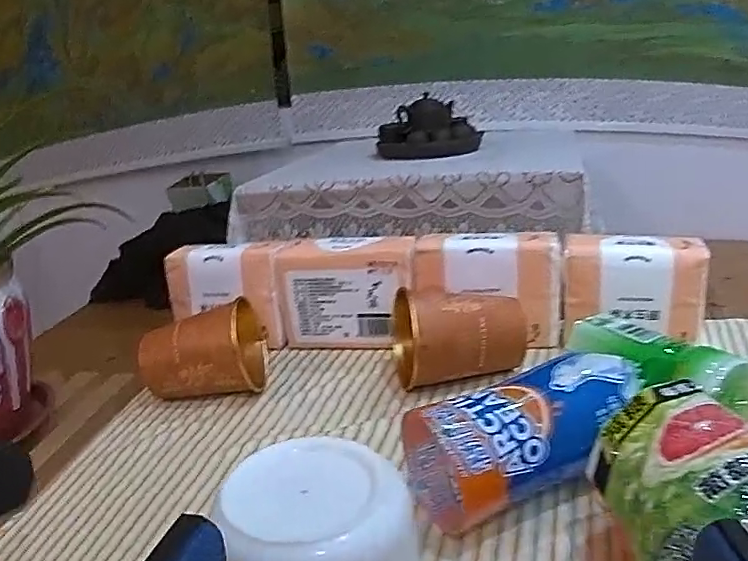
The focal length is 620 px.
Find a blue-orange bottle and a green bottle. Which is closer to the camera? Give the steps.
Blue-orange bottle: pixel (519, 442), depth ~ 29.4 cm
Green bottle: pixel (704, 487), depth ~ 21.1 cm
Comparison: 21.1 < 29.4
Closer: green bottle
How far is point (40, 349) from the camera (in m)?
1.306
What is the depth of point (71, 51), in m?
1.736
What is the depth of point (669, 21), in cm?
150.8
